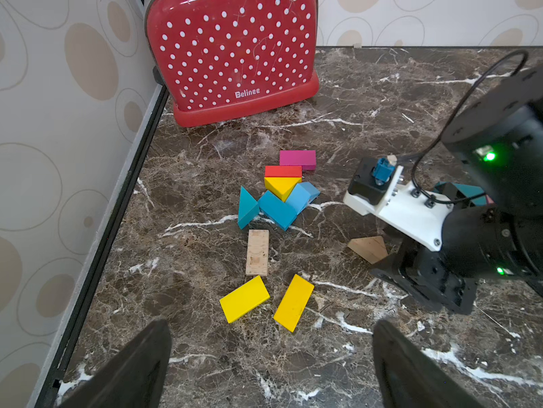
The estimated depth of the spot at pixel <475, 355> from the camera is 269 millimeters.
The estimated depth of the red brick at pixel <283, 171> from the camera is 371 millimeters.
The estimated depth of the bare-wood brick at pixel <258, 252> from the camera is 319 millimeters.
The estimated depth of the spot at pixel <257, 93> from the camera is 399 millimeters.
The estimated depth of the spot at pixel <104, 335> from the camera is 300 millimeters.
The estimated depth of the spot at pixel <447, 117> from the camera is 413 millimeters.
